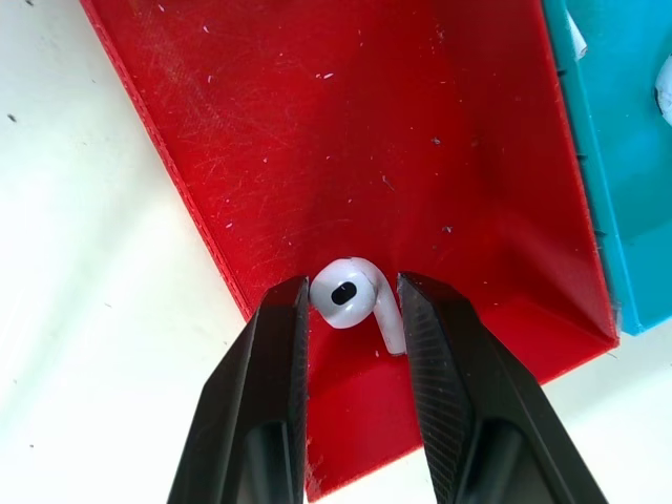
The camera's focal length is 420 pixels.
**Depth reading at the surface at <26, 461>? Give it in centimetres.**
11.2cm

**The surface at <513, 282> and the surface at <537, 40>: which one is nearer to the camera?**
the surface at <537, 40>

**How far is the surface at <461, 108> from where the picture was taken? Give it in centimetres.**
10.6cm

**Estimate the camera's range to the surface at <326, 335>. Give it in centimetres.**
11.4cm

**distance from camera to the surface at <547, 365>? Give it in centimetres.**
9.8cm

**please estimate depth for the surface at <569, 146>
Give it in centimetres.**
8.3cm

